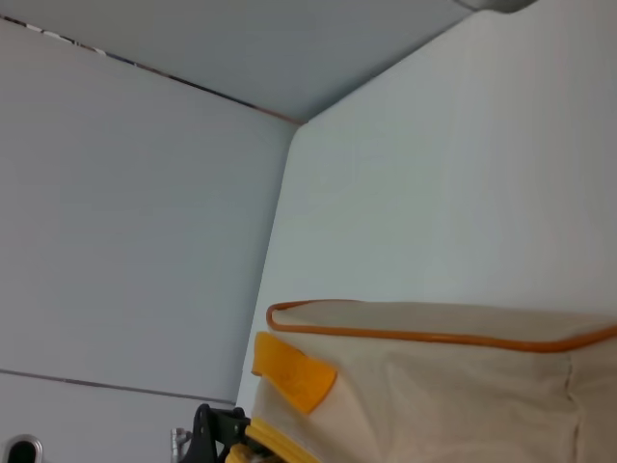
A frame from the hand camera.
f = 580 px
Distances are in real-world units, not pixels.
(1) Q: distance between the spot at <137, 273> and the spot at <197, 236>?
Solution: 0.096 metres.
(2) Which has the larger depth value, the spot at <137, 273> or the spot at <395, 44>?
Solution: The spot at <137, 273>.
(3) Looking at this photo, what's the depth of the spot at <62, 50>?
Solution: 0.768 metres.
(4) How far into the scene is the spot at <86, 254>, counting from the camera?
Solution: 0.756 metres.
